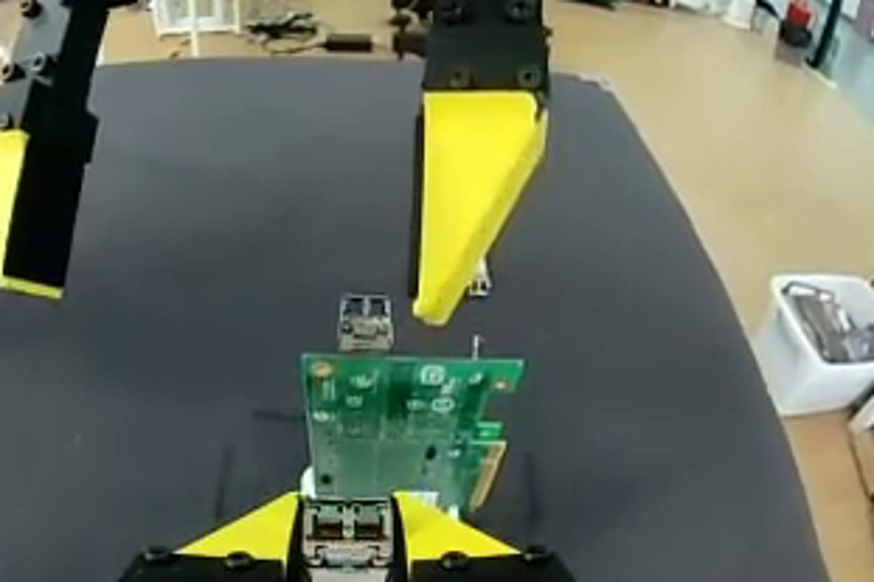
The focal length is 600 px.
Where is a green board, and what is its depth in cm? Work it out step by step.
Location: (397, 423)
Endpoints: (311, 431), (502, 436)
Span in the image = √((502 − 311)² + (436 − 431)²) = 191 px
True span ≈ 6.5 cm
Distance = focal length × true span ÷ span in the image = 600 × 6.5 ÷ 191 = 20.4 cm
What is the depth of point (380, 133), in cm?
54.7
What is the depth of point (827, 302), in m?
1.194
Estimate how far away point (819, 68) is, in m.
2.958
